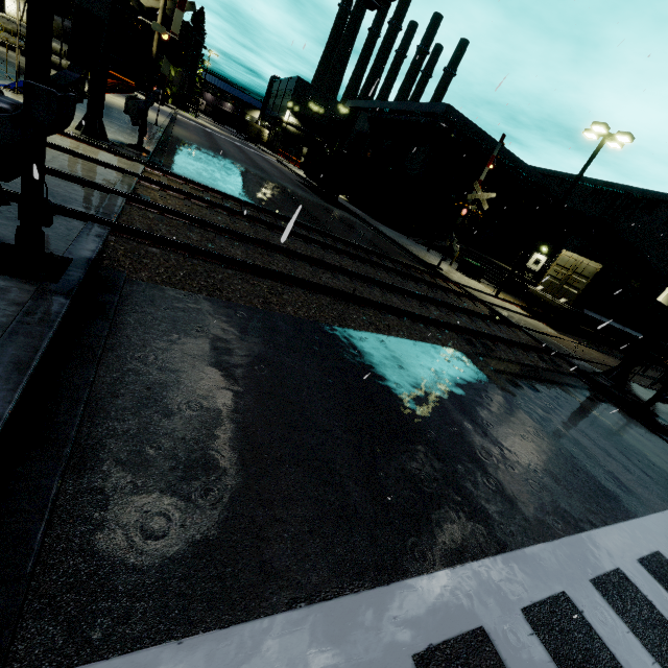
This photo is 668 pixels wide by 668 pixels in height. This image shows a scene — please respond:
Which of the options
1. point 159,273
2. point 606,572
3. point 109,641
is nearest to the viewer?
point 109,641

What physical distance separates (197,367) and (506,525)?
422 centimetres

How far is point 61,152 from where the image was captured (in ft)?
27.0

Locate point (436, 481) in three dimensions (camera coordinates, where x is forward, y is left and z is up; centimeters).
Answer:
(418, -129, -185)

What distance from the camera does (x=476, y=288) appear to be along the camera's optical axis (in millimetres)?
20406

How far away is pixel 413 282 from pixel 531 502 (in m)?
10.7

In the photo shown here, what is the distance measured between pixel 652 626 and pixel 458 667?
2897mm

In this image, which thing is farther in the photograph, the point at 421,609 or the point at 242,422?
the point at 242,422

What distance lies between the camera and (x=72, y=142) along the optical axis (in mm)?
9500

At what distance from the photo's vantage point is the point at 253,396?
409 cm

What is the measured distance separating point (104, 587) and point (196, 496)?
790 mm

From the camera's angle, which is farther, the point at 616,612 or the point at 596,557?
the point at 596,557

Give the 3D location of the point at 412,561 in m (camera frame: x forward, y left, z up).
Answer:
(3.10, -0.73, -2.11)

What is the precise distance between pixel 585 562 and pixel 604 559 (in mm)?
453

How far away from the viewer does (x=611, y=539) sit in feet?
15.5

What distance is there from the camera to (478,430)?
5.78 meters

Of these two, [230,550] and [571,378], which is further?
[571,378]

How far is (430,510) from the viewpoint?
147 inches

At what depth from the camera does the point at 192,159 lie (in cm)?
1808

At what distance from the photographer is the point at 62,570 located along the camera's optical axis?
2.04m

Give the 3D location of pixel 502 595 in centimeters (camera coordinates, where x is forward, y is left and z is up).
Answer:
(319, -161, -250)

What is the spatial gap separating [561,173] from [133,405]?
62099mm

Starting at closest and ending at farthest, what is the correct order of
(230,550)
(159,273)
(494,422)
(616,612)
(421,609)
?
1. (230,550)
2. (421,609)
3. (616,612)
4. (159,273)
5. (494,422)
